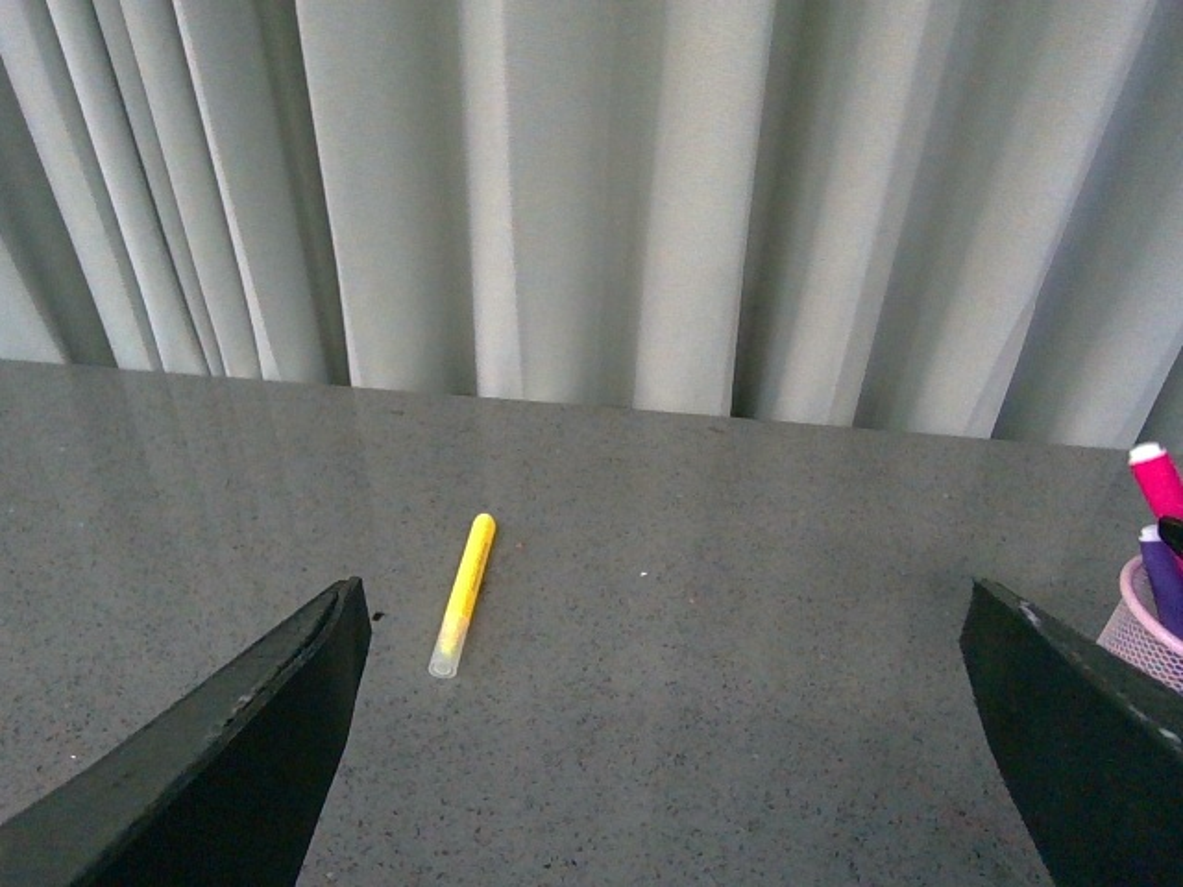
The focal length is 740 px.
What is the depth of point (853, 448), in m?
0.64
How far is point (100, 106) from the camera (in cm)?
56.0
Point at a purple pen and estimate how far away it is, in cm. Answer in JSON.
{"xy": [1159, 562], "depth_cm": 33.8}
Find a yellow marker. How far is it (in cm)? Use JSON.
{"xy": [450, 645], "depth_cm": 41.0}
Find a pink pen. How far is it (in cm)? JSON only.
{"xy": [1152, 466], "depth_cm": 33.7}
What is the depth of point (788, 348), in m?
0.65
